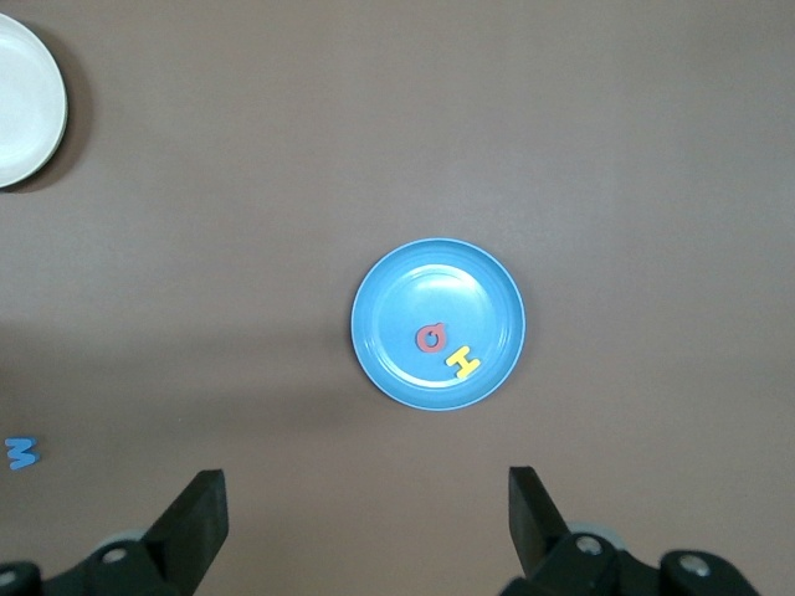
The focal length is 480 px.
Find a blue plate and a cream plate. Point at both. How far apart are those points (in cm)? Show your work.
Blue plate: pixel (422, 279), depth ≈ 56.0 cm
Cream plate: pixel (25, 99), depth ≈ 54.9 cm
Gap across the image ≈ 50.3 cm
Depth gap = 56.0 - 54.9 = 1.1 cm
Straight-line distance = √(gap across the image² + depth gap²) = √(50.3² + 1.1²) = 50.3 cm
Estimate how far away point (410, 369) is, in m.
0.564
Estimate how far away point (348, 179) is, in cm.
56.0
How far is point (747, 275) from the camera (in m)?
0.564
